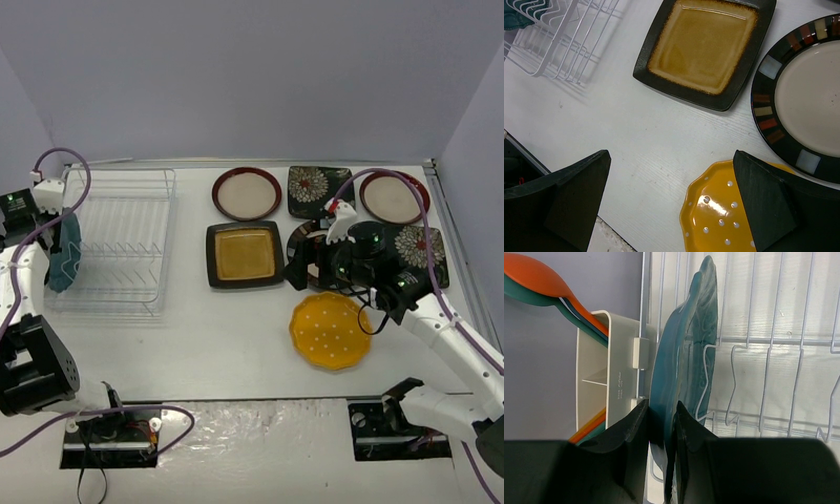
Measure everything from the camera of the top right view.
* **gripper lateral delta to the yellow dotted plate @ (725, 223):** right: 3.2 inches
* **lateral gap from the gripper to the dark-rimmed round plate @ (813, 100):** right: 7.8 inches
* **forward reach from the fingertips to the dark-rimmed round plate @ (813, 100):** 5.2 inches
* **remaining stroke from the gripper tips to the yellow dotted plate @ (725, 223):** 0.3 inches
